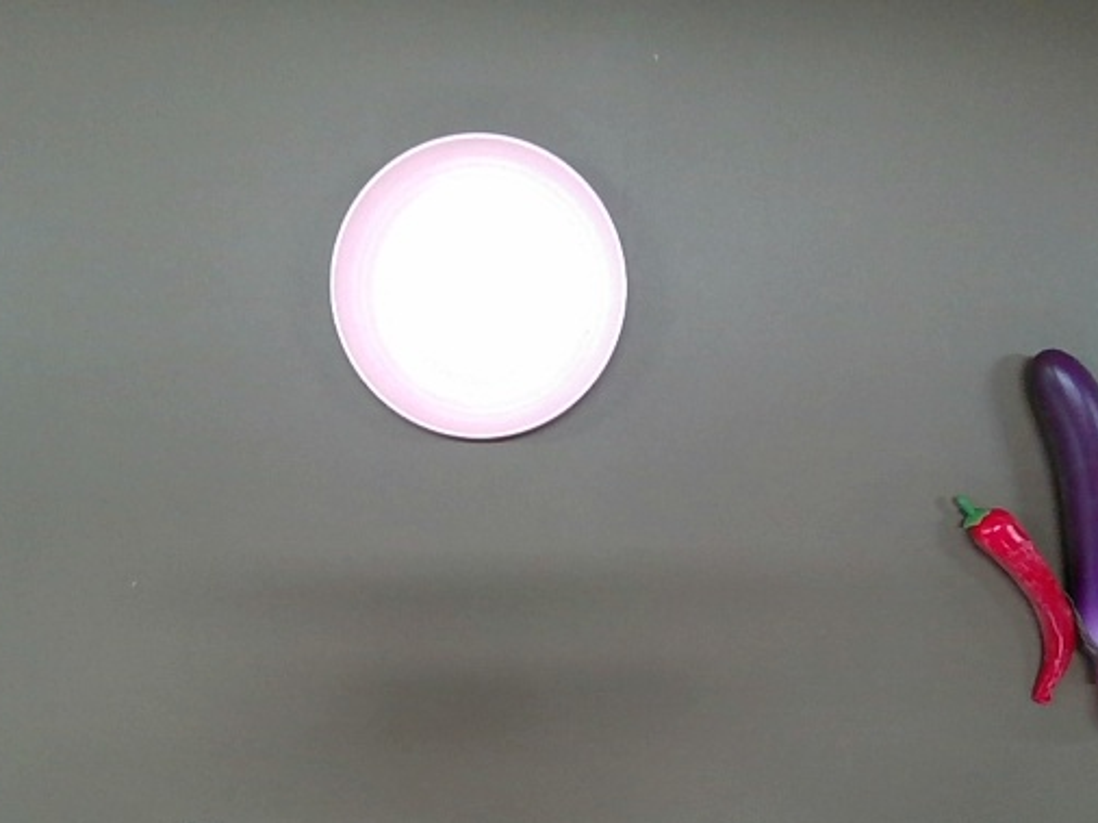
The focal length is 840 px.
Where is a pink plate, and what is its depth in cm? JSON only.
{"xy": [476, 266], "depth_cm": 57.2}
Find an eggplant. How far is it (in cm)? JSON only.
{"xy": [1075, 418], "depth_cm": 56.4}
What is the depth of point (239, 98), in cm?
56.0
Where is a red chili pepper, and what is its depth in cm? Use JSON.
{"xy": [992, 530], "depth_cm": 59.1}
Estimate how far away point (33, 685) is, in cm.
62.7
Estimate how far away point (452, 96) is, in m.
0.561
